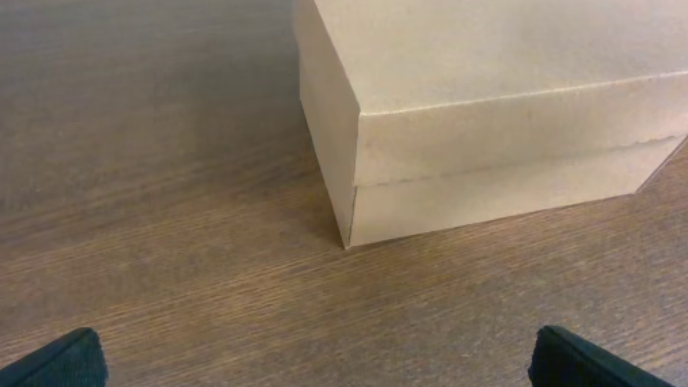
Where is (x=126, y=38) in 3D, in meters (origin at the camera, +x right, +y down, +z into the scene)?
(-0.183, -0.131, 0.361)

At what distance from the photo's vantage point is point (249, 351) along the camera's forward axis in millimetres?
208

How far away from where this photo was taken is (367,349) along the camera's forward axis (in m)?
0.21

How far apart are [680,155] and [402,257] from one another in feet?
0.72

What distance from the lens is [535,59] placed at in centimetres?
19.5

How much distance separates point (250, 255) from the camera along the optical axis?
0.788ft

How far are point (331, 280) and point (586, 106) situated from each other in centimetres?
14.6

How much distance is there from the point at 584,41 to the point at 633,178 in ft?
0.35

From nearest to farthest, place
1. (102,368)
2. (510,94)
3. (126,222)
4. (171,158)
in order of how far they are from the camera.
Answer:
(102,368), (510,94), (126,222), (171,158)

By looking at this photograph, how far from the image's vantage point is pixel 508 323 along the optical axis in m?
0.23

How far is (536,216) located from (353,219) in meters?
0.12

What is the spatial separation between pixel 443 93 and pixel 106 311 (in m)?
0.19

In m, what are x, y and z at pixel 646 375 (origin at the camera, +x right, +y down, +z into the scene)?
(0.049, 0.030, 0.073)

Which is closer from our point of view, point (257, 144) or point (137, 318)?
point (137, 318)

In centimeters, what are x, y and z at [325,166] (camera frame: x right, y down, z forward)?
(-1.2, -1.6, 26.4)

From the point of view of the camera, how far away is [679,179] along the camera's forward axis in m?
0.30

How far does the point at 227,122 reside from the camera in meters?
0.30

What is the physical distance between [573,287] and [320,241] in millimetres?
139

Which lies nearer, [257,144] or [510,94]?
[510,94]

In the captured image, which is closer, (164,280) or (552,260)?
(164,280)

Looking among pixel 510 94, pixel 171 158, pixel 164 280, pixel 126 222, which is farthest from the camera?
pixel 171 158

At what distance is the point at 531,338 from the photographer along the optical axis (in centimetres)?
22.2

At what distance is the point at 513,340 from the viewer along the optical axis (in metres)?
0.22
